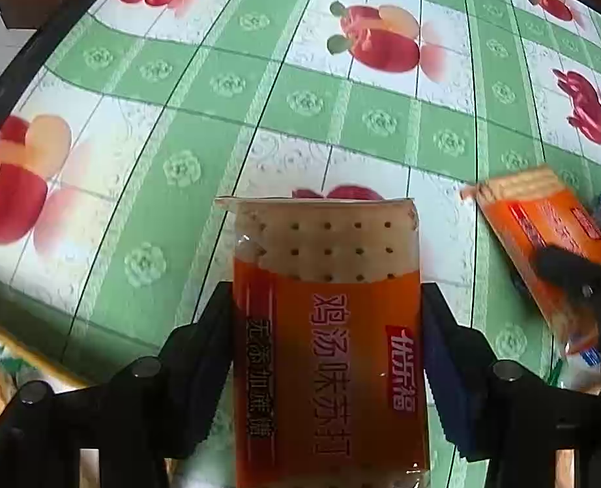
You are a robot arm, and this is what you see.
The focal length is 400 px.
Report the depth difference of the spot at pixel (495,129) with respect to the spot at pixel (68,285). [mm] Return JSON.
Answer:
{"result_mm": 69}
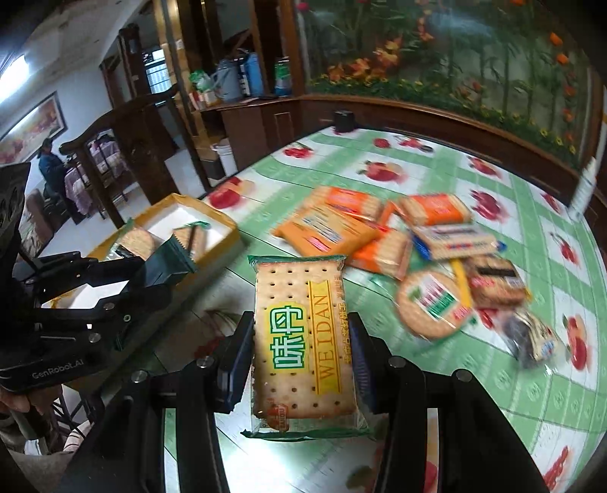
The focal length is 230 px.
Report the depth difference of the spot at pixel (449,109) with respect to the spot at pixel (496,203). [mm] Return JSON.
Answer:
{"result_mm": 512}
